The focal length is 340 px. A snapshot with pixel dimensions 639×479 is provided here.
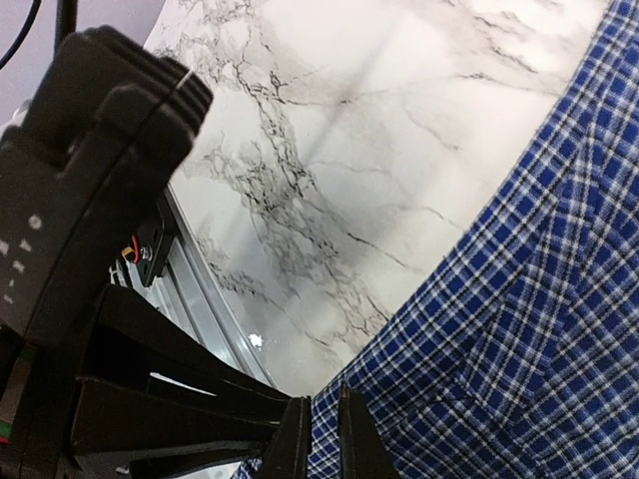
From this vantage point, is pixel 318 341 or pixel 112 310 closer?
pixel 112 310

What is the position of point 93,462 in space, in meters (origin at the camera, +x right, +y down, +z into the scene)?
(-0.056, 0.058, 0.063)

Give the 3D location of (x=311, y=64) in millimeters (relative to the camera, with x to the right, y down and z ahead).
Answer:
(0, -77, 140)

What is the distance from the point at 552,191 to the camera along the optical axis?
0.213 feet

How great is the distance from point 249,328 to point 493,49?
155 millimetres

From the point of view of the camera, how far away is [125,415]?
7.2cm

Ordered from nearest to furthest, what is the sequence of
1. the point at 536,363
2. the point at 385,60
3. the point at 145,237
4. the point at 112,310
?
1. the point at 536,363
2. the point at 112,310
3. the point at 385,60
4. the point at 145,237

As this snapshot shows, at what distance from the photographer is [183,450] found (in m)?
0.08

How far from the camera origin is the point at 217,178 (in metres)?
0.19

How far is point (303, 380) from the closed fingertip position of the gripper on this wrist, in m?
0.04

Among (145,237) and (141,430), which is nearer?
(141,430)

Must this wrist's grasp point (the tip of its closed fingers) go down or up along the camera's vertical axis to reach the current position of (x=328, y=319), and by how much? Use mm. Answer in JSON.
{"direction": "up", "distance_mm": 21}

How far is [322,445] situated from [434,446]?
43mm

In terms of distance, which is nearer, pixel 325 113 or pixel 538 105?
pixel 538 105

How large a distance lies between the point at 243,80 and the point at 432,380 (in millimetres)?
171

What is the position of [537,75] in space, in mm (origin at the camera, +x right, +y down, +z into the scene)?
(65, -46, 76)

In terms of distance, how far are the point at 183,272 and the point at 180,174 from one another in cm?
6.8

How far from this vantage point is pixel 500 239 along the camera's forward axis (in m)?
0.07

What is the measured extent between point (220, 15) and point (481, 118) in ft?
0.67

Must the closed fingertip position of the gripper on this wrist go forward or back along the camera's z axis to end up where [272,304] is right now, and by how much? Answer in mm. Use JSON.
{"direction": "forward", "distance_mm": 58}

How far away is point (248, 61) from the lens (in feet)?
0.57

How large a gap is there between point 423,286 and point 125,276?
11.33 inches

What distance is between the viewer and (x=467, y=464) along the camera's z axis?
7.0cm

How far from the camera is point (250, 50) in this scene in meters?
0.17

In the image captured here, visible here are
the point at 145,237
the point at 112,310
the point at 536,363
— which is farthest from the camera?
the point at 145,237

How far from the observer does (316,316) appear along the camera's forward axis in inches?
5.22

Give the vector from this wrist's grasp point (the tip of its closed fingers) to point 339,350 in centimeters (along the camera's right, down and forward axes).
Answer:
(1.0, -0.9, 3.0)
